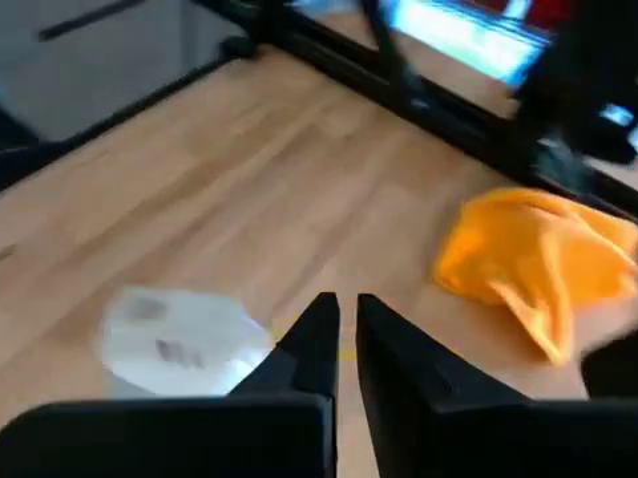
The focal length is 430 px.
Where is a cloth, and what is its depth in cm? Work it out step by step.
Pixel: (537, 256)
Opposite edges: (466, 205), (602, 299)
Size in pixels = sqrt((602 - 466)**2 + (299 - 205)**2) = 165 px
Real size ~ 15.6 cm
Depth = focal length * real size / size in pixels = 430 * 15.6 / 165 = 40.7 cm
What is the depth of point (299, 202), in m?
0.445
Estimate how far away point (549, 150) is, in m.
0.482
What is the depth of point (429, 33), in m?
0.696
